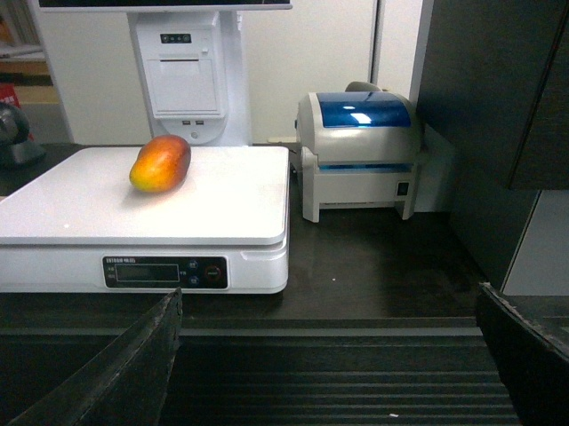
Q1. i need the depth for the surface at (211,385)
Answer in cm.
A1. 42.7

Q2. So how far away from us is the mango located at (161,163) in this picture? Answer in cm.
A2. 42.9

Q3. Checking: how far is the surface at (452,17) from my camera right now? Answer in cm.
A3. 38.8

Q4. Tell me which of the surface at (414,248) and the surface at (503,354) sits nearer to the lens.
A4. surface at (503,354)

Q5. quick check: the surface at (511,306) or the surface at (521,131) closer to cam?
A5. surface at (511,306)

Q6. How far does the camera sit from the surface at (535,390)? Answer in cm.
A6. 7.8

